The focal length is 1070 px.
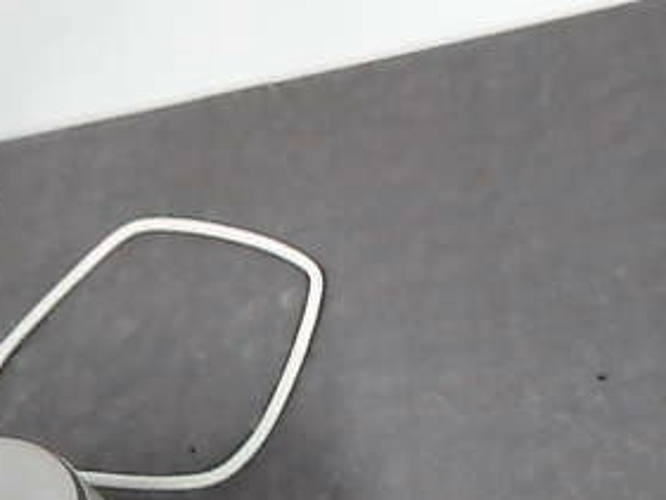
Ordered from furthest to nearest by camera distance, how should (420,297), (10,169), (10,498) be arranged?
1. (10,169)
2. (420,297)
3. (10,498)

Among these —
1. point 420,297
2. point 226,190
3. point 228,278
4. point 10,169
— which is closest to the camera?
point 420,297

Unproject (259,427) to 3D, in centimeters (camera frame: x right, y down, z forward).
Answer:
(-4.0, 9.6, 57.1)

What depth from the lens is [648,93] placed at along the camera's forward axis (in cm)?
65.7

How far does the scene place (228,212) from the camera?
683 millimetres

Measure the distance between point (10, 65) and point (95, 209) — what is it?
0.11 m

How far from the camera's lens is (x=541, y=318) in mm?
574

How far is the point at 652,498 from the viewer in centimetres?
49.4

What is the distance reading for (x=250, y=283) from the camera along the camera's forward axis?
2.101 feet

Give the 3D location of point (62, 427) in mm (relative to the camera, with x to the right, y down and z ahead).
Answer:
(-154, 101, 609)

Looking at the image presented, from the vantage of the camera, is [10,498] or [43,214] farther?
[43,214]

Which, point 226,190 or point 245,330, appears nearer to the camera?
point 245,330

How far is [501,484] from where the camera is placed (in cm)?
51.9

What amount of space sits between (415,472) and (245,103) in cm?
31.3

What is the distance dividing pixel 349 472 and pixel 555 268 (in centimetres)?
16.3

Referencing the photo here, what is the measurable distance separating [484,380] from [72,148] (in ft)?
1.16

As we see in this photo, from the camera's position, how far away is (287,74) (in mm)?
749

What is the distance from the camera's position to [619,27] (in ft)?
2.29

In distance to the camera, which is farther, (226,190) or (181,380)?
(226,190)

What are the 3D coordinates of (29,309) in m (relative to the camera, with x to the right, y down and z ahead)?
(-0.188, 0.037, 0.672)

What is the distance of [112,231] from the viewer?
697mm

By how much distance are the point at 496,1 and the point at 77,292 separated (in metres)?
0.33

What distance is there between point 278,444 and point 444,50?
0.992 ft
